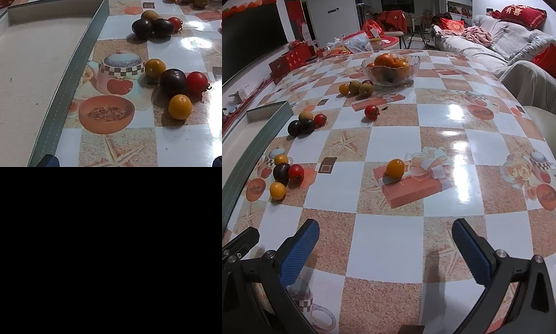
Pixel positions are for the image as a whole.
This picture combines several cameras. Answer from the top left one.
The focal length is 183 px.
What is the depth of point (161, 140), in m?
0.15
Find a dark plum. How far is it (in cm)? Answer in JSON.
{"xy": [172, 81], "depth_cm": 16.4}
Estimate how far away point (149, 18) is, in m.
0.23
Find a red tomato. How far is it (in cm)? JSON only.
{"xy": [197, 82], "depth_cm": 16.7}
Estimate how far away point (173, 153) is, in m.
0.15
